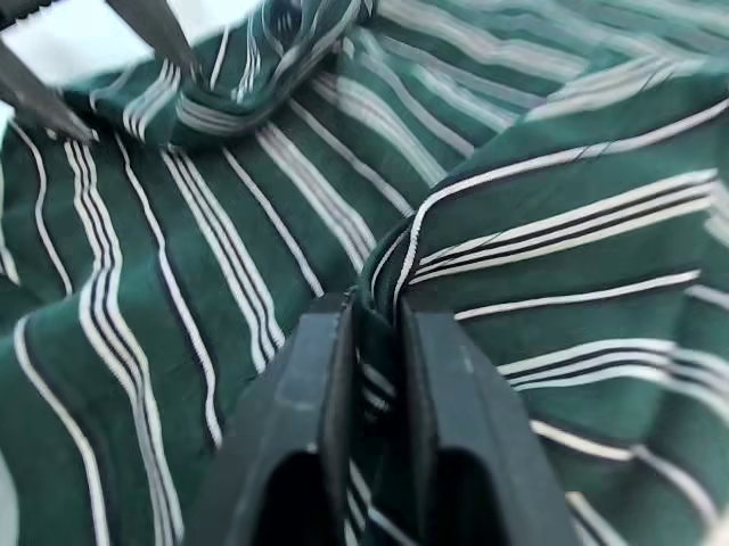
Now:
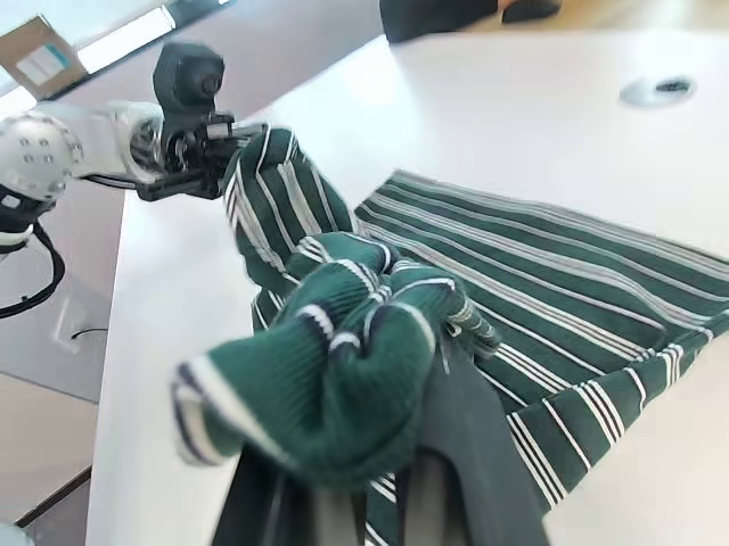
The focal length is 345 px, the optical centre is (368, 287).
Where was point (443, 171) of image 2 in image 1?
out of view
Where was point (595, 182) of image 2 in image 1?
out of view
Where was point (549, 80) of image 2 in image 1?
out of view
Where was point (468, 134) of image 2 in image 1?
out of view
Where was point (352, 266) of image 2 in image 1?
moved
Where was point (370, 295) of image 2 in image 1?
moved
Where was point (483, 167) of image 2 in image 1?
out of view
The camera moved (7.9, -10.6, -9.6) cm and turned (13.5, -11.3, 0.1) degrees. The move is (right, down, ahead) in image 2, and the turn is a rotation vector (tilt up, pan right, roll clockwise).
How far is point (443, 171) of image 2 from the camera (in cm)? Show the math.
In image 1: out of view, so can't triangulate
Depth by eye ≈ 36.5 cm
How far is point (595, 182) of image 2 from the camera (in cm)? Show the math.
In image 1: out of view, so can't triangulate
Depth by eye ≈ 27.3 cm
